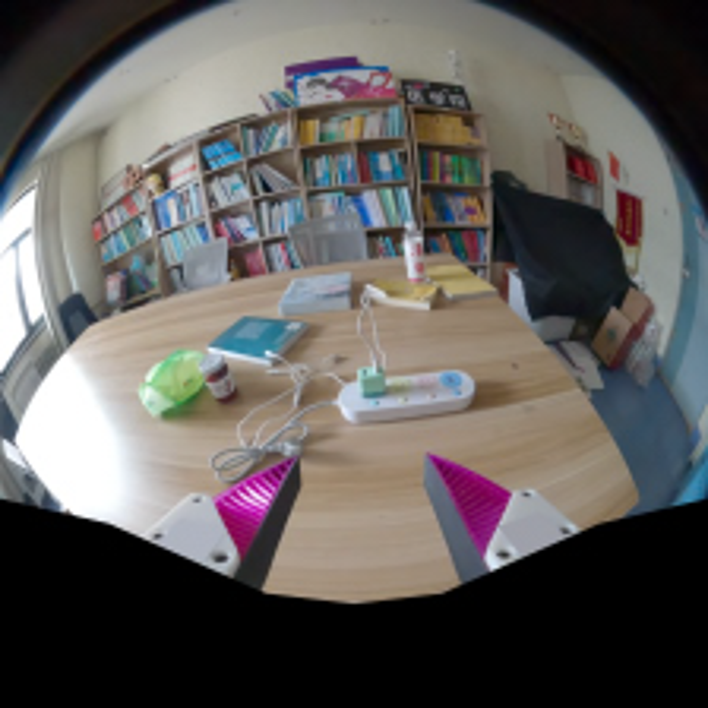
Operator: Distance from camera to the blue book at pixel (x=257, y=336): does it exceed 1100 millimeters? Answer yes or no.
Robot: no
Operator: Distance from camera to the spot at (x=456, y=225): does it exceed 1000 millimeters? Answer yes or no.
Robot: yes
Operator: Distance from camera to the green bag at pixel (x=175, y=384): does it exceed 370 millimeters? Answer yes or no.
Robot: yes
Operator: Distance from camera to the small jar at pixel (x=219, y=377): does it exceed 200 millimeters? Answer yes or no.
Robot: yes
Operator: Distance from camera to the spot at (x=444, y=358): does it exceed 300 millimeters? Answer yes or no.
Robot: yes
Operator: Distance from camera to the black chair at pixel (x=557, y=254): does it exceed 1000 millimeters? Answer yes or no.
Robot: yes
